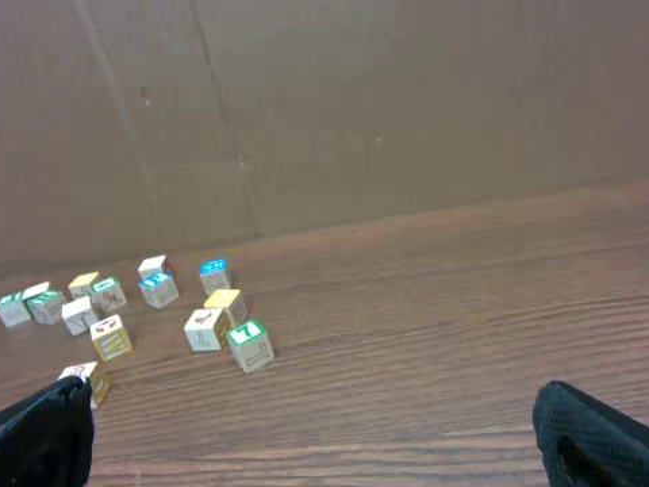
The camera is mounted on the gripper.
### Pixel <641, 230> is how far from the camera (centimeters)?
46.7

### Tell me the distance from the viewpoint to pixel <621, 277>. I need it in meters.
0.402

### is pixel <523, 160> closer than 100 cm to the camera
yes

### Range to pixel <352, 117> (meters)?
0.571

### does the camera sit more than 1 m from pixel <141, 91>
no

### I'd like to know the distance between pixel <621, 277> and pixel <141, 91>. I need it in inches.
23.3

